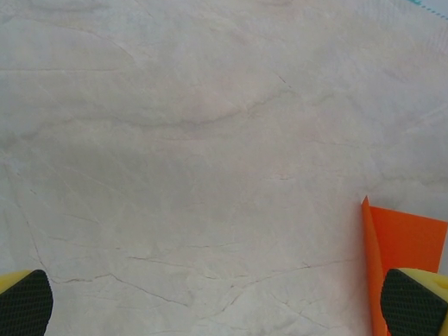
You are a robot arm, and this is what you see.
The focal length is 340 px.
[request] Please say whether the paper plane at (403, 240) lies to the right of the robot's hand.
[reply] yes
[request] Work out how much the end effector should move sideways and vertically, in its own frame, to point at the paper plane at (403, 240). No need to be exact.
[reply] right 0.19 m and down 0.14 m
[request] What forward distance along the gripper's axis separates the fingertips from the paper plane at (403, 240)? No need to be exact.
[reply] 0.19 m
